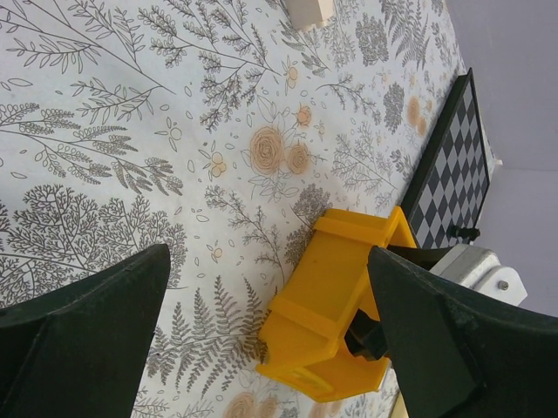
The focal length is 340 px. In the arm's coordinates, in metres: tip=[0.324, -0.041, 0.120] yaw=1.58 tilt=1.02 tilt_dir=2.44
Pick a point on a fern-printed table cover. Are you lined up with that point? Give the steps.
Fern-printed table cover: pixel (200, 126)
Where the gripper would land if it went straight down: (150, 219)
Gap right in the image ≈ 0.039 m
Gap up in the image ≈ 0.061 m
Image right, in the arm's axes = (cos(yaw), sin(yaw)) = (cos(1.58), sin(1.58)) = (-0.009, 1.000)
Image up, in the arm's axes = (-sin(yaw), cos(yaw)) = (-1.000, -0.009)
Move = gap right × image right + gap up × image up = 0.039 × (-0.009, 1.000) + 0.061 × (-1.000, -0.009) = (-0.061, 0.038) m
Goal = tip + move = (0.324, -0.041) + (-0.061, 0.038) = (0.263, -0.003) m
Distance to move = √((-0.061)² + 0.038²) = 0.072 m
Lined up (within 0.02 m)? 0.072 ≥ 0.02, so no
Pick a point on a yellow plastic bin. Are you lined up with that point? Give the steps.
Yellow plastic bin: pixel (302, 331)
Where the gripper would land if it went straight down: (150, 219)
Gap right in the image ≈ 0.102 m
Gap up in the image ≈ -0.100 m
Image right, in the arm's axes = (cos(yaw), sin(yaw)) = (cos(1.58), sin(1.58)) = (-0.009, 1.000)
Image up, in the arm's axes = (-sin(yaw), cos(yaw)) = (-1.000, -0.009)
Move = gap right × image right + gap up × image up = 0.102 × (-0.009, 1.000) + (-0.100) × (-1.000, -0.009) = (0.099, 0.103) m
Goal = tip + move = (0.324, -0.041) + (0.099, 0.103) = (0.423, 0.062) m
Distance to move = √(0.099² + 0.103²) = 0.143 m
Lined up (within 0.02 m)? 0.143 ≥ 0.02, so no
